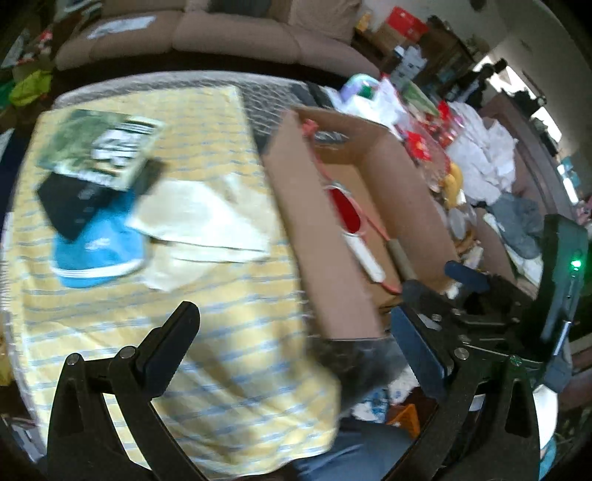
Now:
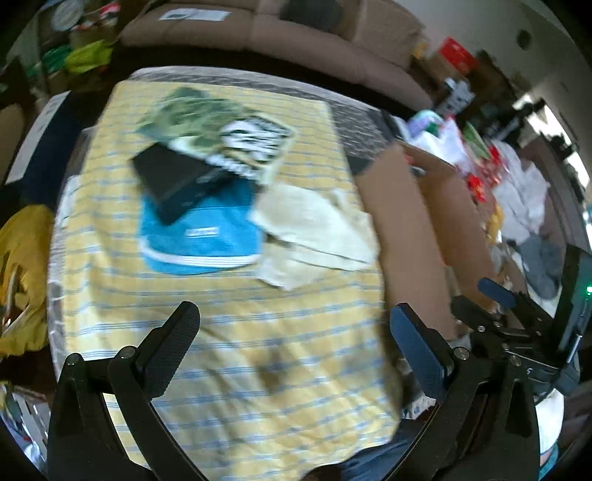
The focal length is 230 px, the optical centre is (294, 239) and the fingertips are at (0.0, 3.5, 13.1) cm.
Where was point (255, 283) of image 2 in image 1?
[142, 288]
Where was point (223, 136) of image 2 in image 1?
[93, 150]
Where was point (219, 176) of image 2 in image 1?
[101, 188]
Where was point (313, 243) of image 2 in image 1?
[192, 238]
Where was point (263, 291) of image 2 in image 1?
[147, 295]
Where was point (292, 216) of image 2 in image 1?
[173, 213]
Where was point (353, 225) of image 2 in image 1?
[242, 210]
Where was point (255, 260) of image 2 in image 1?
[140, 264]
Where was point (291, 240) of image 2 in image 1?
[170, 238]
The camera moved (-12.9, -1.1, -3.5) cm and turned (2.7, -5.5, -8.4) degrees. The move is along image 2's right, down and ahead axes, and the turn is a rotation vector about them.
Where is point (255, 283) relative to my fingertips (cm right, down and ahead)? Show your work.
Same point in image 1: (142, 288)
Lens distortion: too large to triangulate
Estimated depth ≈ 30.1 cm
Right of the camera ≈ -5.2 cm
Down from the camera ≈ 5.9 cm
Offset = (right, down, depth) - fingertips = (-5.2, 5.9, 30.1) - (0.0, 3.5, 13.1) = (-5.2, 2.4, 17.0) cm
Between the fingers? no
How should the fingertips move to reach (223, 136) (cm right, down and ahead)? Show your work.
Same point in image 1: (93, 150)
Lens distortion: too large to triangulate
Estimated depth ≈ 25.4 cm
Right of the camera ≈ -8.8 cm
Down from the camera ≈ -12.7 cm
Offset = (right, down, depth) - fingertips = (-8.8, -12.7, 25.4) - (0.0, 3.5, 13.1) = (-8.8, -16.2, 12.3) cm
Between the fingers? no
